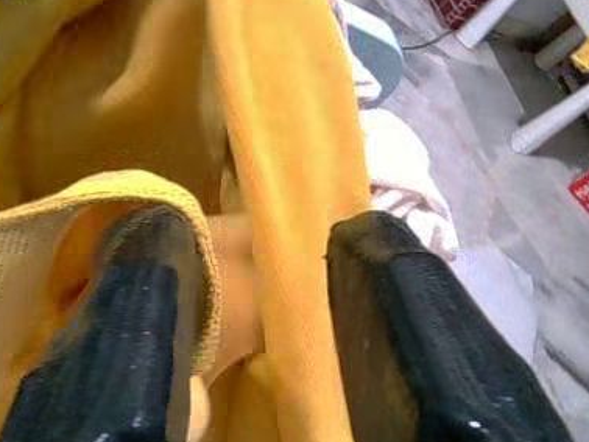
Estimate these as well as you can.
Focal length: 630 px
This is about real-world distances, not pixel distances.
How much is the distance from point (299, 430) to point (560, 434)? about 7.7 centimeters
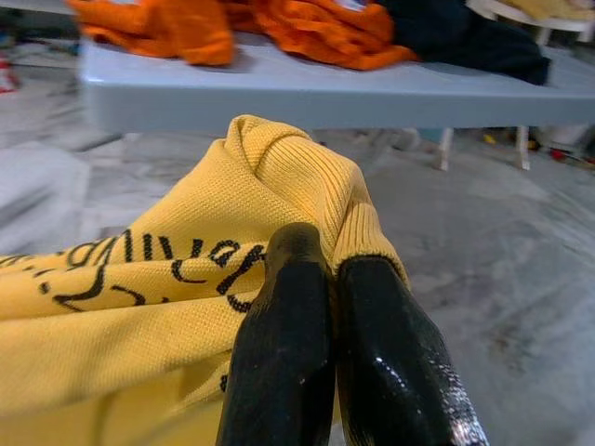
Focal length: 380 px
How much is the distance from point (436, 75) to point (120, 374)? about 43.6 centimeters
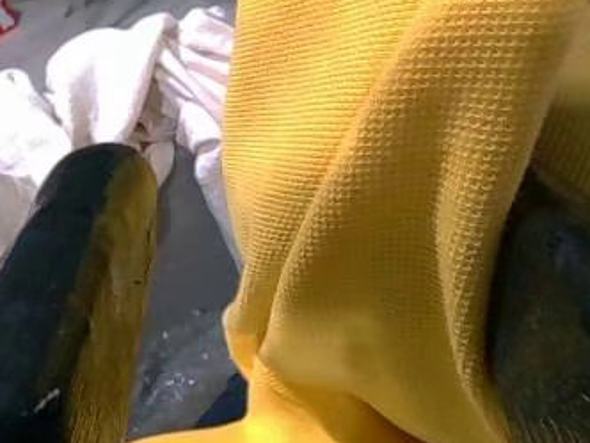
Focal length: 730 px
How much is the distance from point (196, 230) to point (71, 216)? about 31.6 centimeters
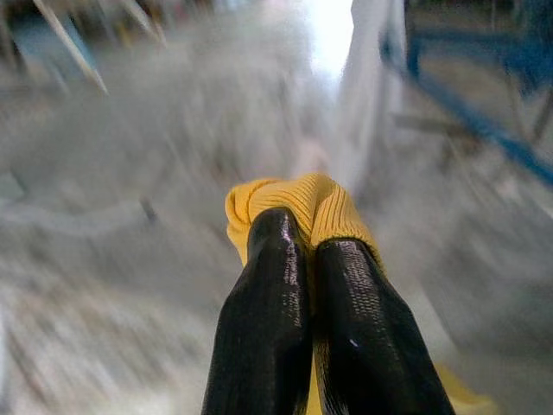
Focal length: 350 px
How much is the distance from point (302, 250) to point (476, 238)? about 103.7 centimeters
